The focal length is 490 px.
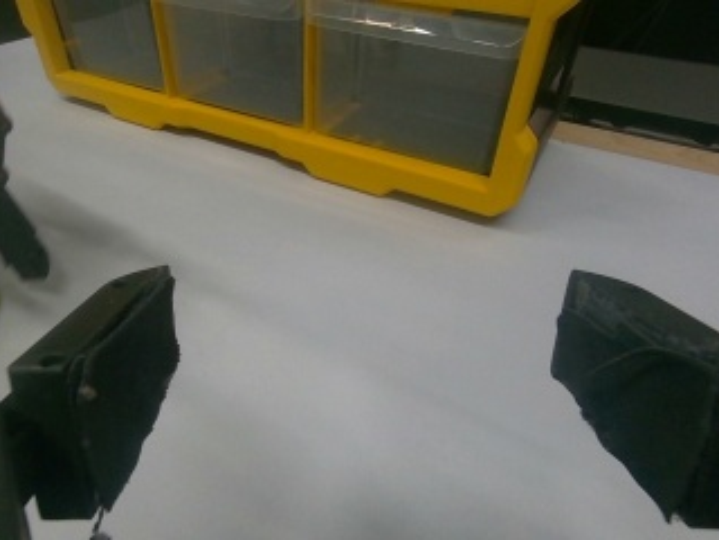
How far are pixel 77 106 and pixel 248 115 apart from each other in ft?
0.579

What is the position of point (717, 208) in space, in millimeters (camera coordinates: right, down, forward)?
(218, -38, 318)

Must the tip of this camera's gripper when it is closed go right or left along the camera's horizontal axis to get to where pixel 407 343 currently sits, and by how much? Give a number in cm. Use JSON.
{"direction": "right", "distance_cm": 2.2}

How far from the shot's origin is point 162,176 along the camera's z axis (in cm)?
31.3

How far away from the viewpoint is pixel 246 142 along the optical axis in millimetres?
356

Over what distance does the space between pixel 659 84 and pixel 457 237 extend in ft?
4.980

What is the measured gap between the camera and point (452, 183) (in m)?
0.279

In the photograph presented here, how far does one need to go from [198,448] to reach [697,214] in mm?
310

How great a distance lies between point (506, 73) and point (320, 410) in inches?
7.17

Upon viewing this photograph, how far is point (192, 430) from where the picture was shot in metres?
0.174

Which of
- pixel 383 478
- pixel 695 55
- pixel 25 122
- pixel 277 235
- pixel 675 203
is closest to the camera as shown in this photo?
pixel 383 478

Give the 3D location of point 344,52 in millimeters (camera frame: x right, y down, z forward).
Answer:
(-9, -123, 278)

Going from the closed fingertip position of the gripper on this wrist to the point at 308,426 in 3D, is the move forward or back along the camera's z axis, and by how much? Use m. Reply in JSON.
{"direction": "forward", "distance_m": 0.067}

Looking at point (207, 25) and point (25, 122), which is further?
point (25, 122)

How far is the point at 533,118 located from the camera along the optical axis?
0.262 m

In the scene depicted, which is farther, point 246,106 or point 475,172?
point 246,106

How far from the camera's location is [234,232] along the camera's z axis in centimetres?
27.0

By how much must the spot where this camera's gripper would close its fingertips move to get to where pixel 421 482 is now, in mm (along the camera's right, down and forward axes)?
(22, 65, 53)

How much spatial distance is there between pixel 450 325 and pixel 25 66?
508mm

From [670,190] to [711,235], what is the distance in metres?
0.051

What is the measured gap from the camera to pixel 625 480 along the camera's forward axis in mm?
173

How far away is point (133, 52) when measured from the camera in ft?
1.148

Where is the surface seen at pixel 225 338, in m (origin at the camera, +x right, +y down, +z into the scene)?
(-0.058, 0.030, 0.209)

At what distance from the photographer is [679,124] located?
1.495m

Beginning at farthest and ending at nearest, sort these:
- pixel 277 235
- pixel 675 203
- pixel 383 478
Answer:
pixel 675 203 > pixel 277 235 > pixel 383 478

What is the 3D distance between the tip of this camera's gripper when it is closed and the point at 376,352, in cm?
10.1

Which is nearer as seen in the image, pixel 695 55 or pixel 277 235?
pixel 277 235
